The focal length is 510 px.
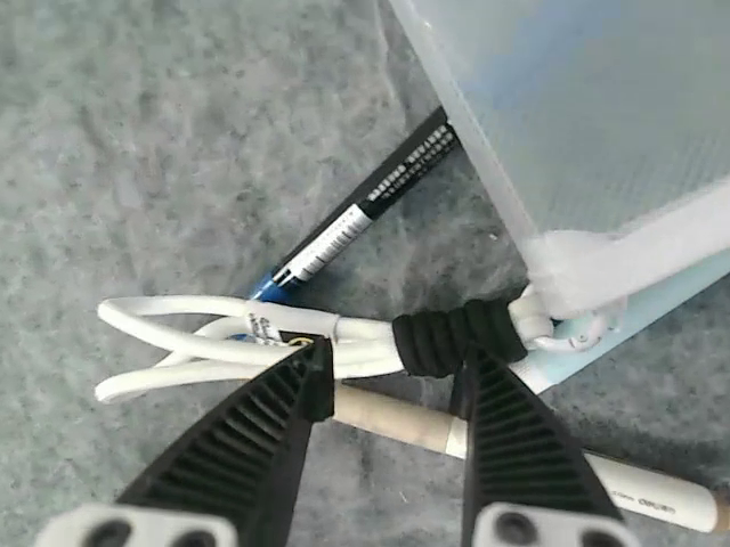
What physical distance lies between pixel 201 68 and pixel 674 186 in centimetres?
14.7

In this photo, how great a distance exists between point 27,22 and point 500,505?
0.749ft

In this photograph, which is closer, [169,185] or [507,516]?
[507,516]

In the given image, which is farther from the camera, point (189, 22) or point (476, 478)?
point (189, 22)

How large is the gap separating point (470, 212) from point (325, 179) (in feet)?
0.154

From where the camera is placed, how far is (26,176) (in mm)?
205

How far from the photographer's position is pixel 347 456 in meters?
0.178

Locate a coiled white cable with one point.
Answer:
[229,343]

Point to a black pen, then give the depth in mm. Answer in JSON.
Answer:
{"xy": [365, 210], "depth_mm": 155}

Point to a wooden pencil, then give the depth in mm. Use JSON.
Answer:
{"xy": [456, 431], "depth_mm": 159}

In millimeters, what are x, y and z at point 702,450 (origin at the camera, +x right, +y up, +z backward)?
(92, -50, -145)

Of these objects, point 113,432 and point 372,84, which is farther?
point 113,432

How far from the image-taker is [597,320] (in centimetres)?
13.5

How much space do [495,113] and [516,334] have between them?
0.200 feet

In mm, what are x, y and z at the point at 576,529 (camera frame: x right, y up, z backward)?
(29, -37, -75)

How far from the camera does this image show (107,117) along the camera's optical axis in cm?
18.9

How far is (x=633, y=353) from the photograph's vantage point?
14.6 cm

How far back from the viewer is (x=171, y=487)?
83 mm

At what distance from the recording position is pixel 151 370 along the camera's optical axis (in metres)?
0.173

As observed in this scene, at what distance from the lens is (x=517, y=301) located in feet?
0.476
